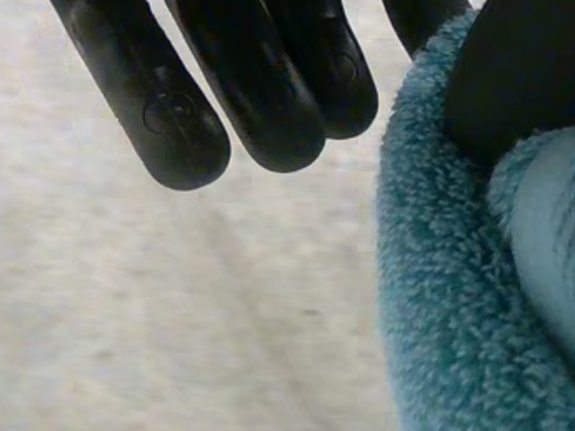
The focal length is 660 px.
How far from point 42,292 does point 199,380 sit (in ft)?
0.602

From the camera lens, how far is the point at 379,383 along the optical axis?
0.725 meters

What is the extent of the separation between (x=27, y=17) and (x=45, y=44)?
4.2cm

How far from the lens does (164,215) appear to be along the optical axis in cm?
74.7

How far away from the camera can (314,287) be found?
0.748 metres

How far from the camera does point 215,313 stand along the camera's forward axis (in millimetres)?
722

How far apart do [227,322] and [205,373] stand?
0.057 m

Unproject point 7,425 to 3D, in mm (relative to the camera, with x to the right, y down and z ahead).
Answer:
(-262, 197, 660)

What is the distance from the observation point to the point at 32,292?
27.61 inches

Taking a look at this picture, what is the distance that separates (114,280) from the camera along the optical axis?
0.717 metres

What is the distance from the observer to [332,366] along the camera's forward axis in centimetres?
72.3

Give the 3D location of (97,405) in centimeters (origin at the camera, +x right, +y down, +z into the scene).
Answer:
(-18.4, 18.6, 67.6)

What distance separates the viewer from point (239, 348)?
714 millimetres

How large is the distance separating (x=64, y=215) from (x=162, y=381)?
8.13 inches

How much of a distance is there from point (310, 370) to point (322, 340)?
0.035 metres

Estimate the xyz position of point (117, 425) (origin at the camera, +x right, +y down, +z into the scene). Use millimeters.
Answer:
(-164, 205, 674)

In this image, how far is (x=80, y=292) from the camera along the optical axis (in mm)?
708

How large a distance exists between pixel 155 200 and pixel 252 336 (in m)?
0.186
